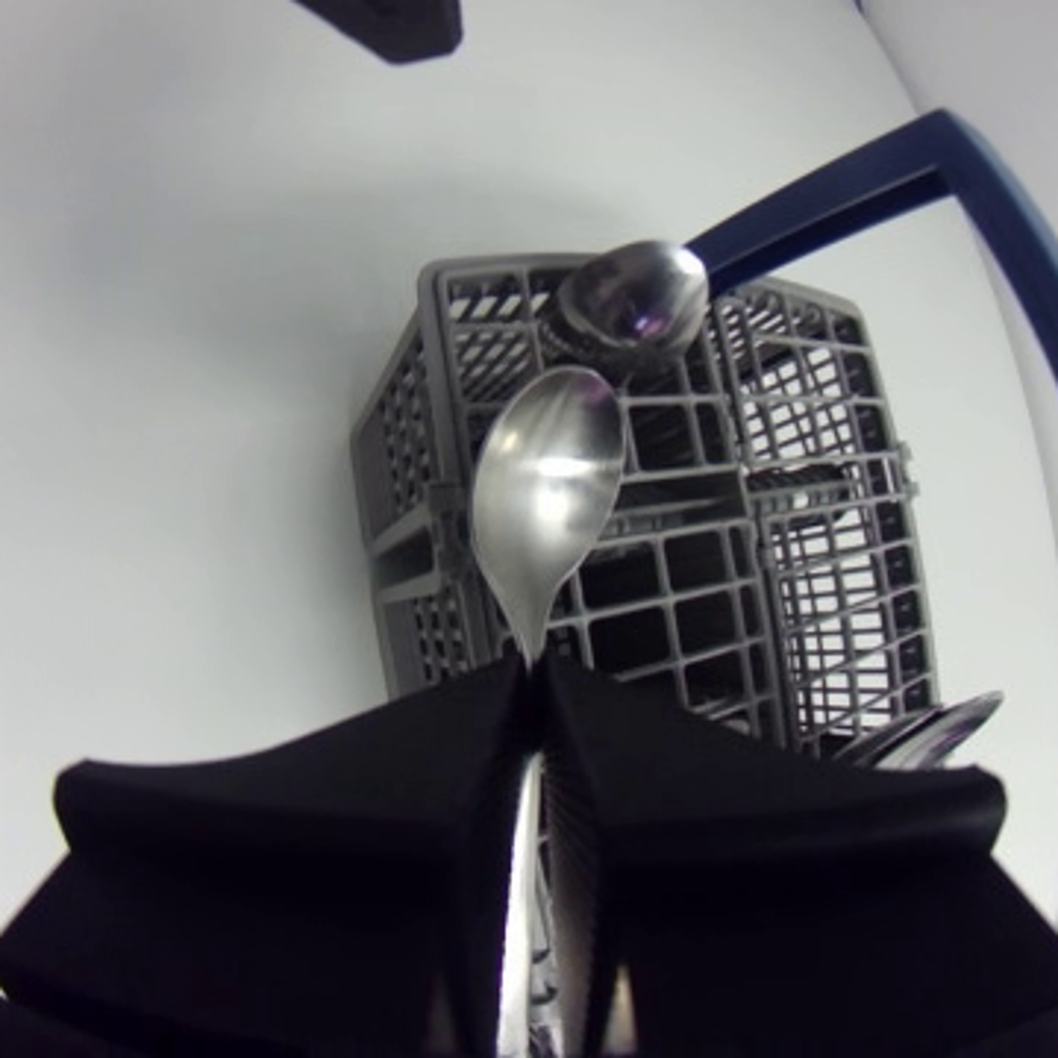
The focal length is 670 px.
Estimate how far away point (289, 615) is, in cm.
22.1
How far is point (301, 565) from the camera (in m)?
0.225
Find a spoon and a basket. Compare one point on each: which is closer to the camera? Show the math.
Spoon: pixel (577, 454), depth ≈ 11.9 cm
Basket: pixel (739, 601), depth ≈ 15.1 cm
Compare the depths: 11.9 < 15.1
Closer: spoon
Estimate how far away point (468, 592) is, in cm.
13.4
